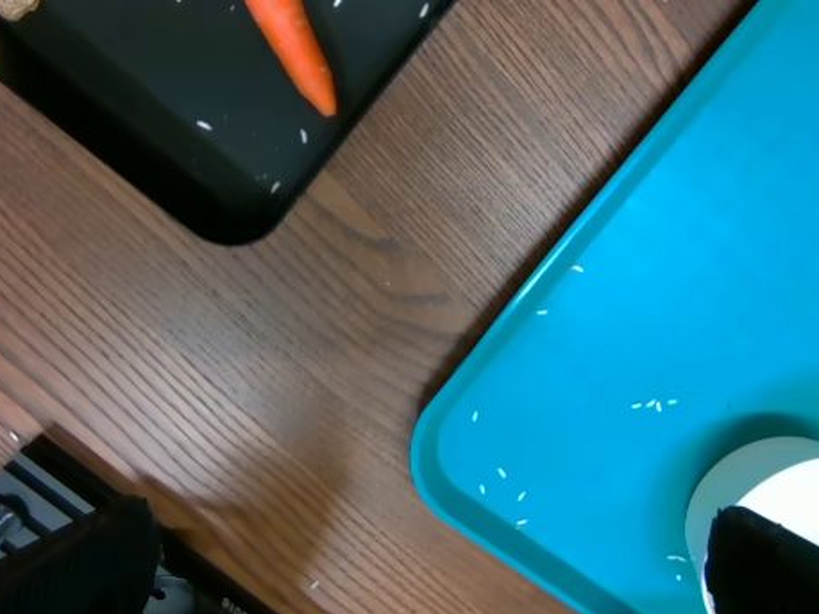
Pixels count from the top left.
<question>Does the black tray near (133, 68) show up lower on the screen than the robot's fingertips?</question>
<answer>no</answer>
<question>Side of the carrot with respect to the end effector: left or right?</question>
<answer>left</answer>
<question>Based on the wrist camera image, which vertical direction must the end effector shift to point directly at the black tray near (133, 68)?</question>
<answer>up</answer>
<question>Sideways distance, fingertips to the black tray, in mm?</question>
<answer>left: 135 millimetres</answer>
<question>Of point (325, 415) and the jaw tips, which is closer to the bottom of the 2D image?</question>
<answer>the jaw tips</answer>
